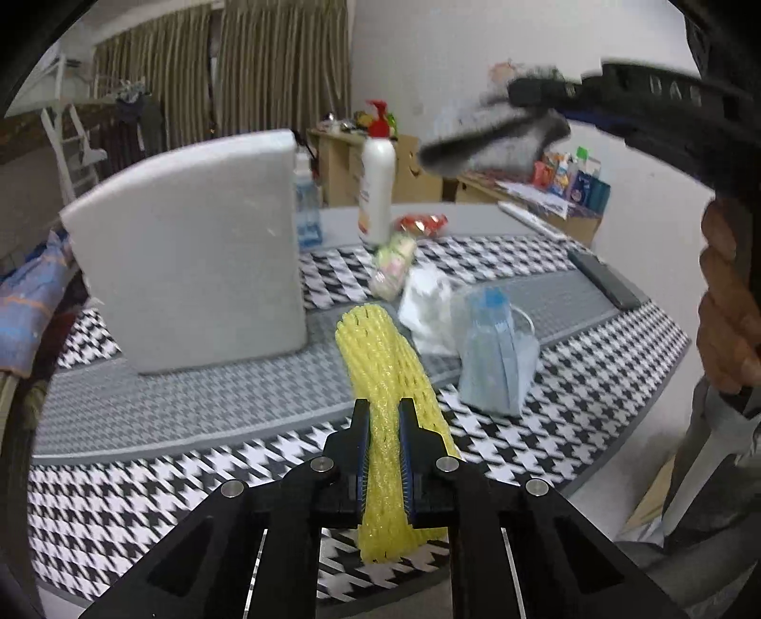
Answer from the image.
What is the position of the white tissue in inches, measured from the camera along the axes x right, y down, z forward?

[1.5, -0.7, 10.4]

